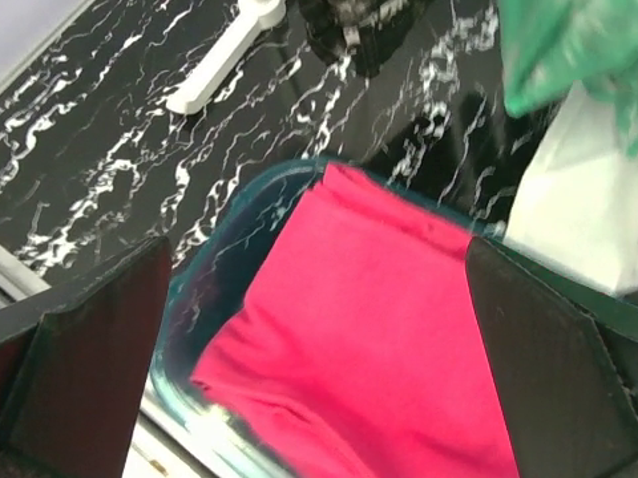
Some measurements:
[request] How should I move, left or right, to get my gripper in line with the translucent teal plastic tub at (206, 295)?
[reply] Left.
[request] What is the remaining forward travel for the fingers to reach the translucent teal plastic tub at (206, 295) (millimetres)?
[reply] About 141 millimetres.
